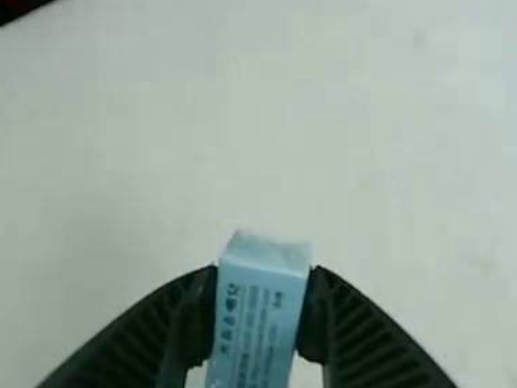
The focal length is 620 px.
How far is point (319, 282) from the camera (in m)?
0.13
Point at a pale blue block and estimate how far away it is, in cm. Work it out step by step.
Position in the image: (249, 384)
Opposite edges: (206, 375), (288, 386)
Span in the image = sqrt((288 - 206)^2 + (386 - 375)^2) = 83 px
Actual span: about 1.8 cm
Distance = focal length * actual span / span in the image = 620 * 1.8 / 83 = 13.4 cm
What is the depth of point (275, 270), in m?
0.13
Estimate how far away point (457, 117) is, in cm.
33.4
